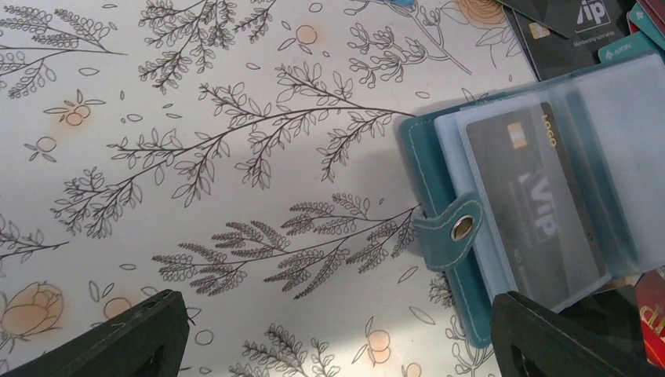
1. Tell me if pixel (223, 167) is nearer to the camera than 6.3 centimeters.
no
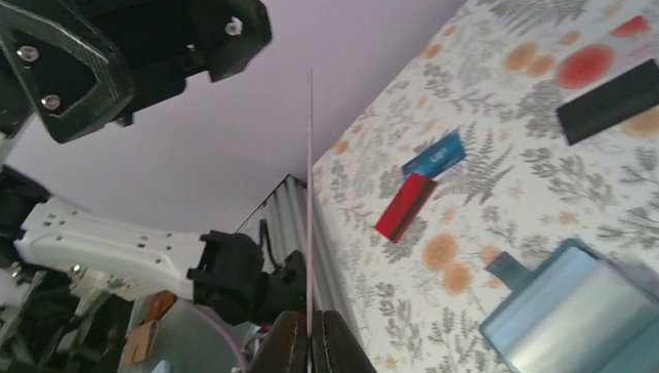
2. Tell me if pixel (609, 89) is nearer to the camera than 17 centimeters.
no
